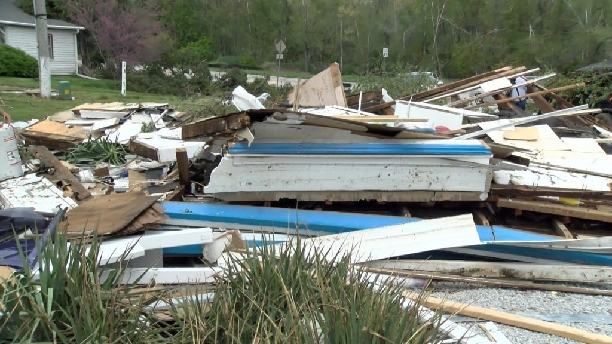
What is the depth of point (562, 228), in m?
4.07
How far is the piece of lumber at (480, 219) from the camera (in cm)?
420.3
